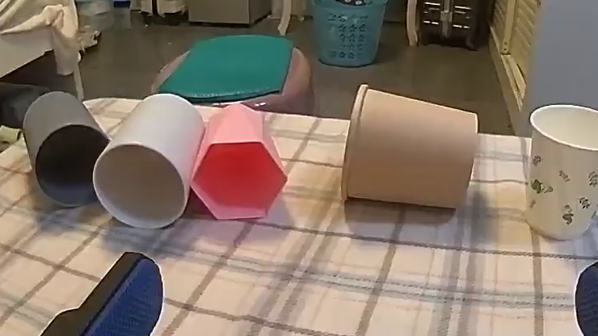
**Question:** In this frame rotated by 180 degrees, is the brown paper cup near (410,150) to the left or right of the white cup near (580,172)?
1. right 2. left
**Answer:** 1

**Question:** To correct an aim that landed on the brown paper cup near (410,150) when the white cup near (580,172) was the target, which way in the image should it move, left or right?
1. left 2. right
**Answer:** 2

